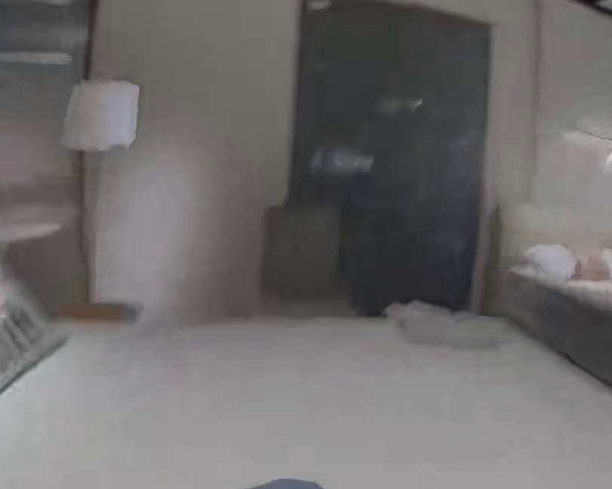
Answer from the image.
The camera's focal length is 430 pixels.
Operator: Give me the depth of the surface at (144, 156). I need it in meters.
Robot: 2.667
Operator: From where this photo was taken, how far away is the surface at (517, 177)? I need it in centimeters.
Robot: 306.4
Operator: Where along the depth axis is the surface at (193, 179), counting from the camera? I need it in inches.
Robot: 107.9
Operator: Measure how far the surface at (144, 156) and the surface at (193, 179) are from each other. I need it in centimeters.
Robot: 36.3
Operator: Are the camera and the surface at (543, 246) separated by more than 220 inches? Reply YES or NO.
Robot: NO
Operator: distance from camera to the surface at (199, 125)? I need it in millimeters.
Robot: 2715
